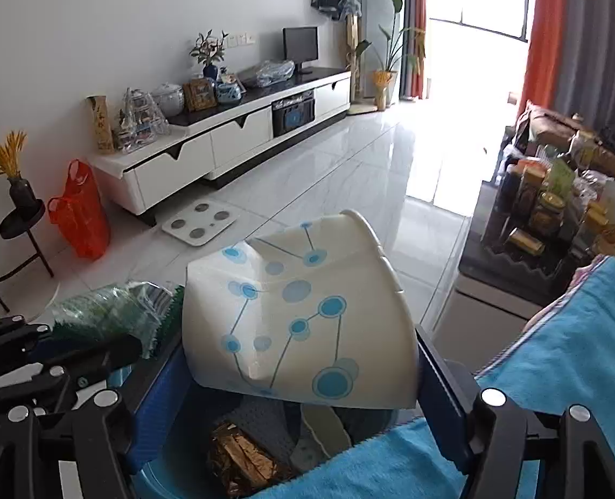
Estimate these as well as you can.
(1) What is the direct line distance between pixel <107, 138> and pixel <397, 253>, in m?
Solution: About 1.4 m
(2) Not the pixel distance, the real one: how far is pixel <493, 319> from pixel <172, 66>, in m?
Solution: About 1.9 m
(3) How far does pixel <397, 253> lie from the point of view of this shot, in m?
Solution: About 1.4 m
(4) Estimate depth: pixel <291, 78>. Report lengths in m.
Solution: About 2.2 m
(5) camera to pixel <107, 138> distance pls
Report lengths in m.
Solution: About 1.3 m
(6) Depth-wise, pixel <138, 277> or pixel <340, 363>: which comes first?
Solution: Pixel <340, 363>
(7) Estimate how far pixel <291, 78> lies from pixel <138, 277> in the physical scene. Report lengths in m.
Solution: About 1.7 m
